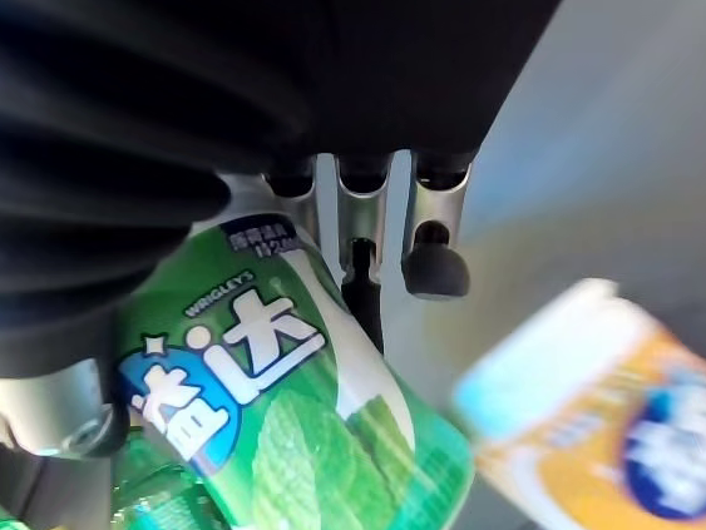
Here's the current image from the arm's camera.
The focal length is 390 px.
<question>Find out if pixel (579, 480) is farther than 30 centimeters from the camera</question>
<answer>No</answer>
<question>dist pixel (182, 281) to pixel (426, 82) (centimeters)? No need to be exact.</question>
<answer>7 centimeters</answer>
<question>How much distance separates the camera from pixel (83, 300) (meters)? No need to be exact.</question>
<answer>0.06 meters</answer>
